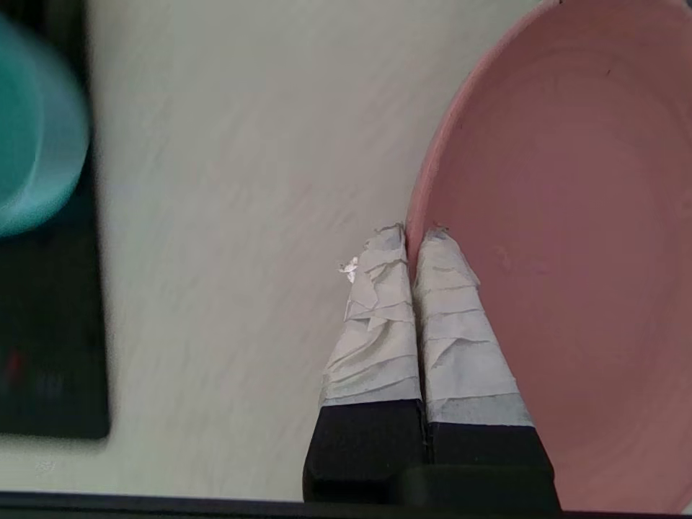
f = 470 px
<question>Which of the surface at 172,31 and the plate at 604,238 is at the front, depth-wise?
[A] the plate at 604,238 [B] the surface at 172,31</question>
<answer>A</answer>
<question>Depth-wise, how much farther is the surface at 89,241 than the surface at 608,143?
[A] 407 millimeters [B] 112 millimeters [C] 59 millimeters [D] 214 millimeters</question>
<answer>B</answer>
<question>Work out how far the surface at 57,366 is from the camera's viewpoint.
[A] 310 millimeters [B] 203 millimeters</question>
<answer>A</answer>
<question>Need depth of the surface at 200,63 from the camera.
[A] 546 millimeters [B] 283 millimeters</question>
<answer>B</answer>
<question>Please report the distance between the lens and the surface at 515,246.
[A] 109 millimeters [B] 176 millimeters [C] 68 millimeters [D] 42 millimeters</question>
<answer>B</answer>
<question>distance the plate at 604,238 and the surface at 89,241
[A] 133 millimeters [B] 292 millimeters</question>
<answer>B</answer>
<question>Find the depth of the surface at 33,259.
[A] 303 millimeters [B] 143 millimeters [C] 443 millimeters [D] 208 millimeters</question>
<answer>A</answer>
